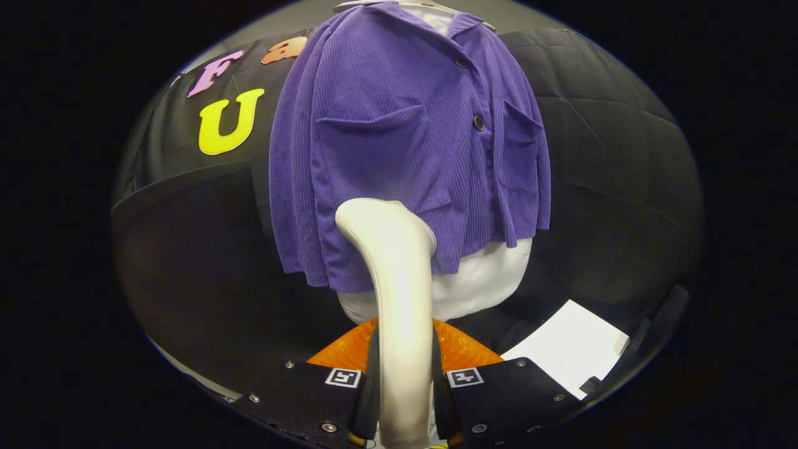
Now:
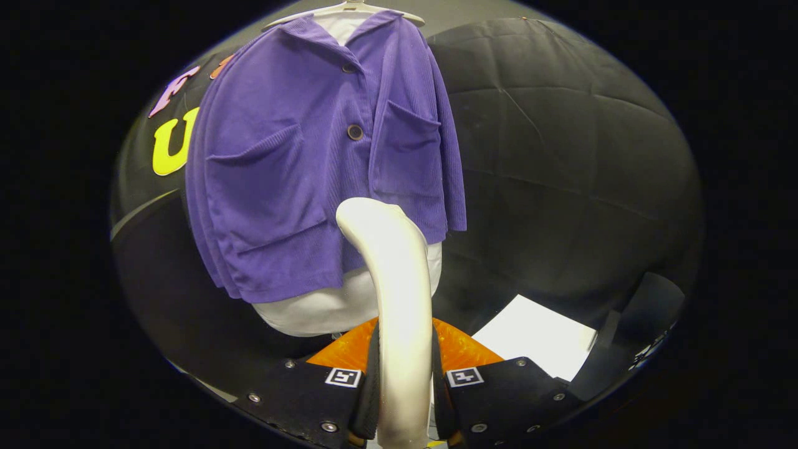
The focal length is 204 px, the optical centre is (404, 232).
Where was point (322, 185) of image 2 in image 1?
[448, 168]
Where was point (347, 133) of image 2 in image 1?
[474, 122]
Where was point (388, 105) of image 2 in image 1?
[504, 103]
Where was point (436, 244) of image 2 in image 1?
[526, 240]
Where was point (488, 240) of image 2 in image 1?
[548, 243]
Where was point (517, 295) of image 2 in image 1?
[568, 300]
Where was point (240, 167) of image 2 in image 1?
[363, 136]
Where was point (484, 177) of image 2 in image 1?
hidden
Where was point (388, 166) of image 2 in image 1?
[505, 158]
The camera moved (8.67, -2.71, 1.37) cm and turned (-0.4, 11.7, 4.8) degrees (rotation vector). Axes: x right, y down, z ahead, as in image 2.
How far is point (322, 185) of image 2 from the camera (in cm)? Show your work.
In image 1: (448, 168)
Lens distortion: too large to triangulate
Depth ~ 20.4 cm
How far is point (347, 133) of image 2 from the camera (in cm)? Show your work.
In image 1: (474, 122)
Lens distortion: too large to triangulate
Depth ~ 18.9 cm
